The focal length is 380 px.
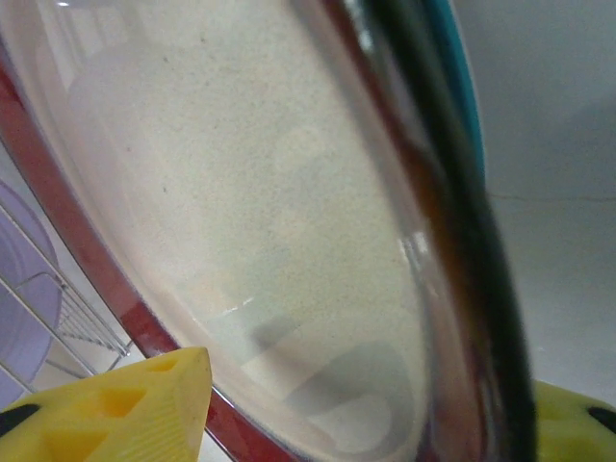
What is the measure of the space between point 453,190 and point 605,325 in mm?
46

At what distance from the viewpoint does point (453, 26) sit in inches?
2.75

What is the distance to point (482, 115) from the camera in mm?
75

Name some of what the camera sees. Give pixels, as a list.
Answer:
- red-rimmed speckled plate [241, 164]

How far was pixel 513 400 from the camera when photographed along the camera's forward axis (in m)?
0.070

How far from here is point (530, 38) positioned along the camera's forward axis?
6.4 centimetres

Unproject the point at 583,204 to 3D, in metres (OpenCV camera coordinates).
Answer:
(0.055, -0.005, 0.074)

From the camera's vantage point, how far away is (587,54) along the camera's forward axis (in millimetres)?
61

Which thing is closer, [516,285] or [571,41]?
[571,41]

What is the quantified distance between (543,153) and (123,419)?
0.291 ft

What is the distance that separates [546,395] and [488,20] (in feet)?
0.222

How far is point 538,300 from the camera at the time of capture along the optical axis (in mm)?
91

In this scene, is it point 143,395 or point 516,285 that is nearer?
point 143,395

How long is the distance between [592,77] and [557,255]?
0.038 meters

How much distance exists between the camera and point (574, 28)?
6.0 centimetres

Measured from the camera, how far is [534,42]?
0.209ft

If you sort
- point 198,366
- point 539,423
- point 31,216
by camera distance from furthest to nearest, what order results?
1. point 31,216
2. point 198,366
3. point 539,423

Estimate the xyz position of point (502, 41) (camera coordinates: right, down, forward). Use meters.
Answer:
(0.035, -0.033, 0.066)
